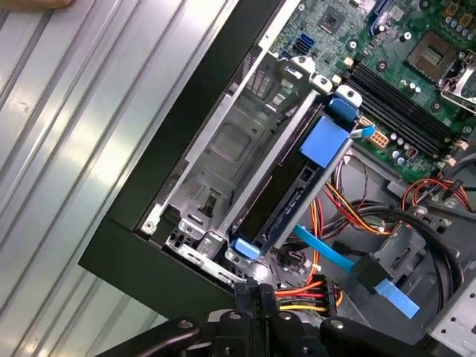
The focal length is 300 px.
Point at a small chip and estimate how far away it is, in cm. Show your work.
Position in the image: (331, 21)
Endpoints: (324, 15), (340, 26)
Apparent span = sqrt((340 - 324)^2 + (26 - 15)^2) = 19 px
Real span ≈ 2.1 cm
Depth = focal length * real span / apparent span = 300 * 2.1 / 19 = 33.2 cm
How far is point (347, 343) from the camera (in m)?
0.100
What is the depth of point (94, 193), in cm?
34.8
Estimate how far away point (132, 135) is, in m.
0.340
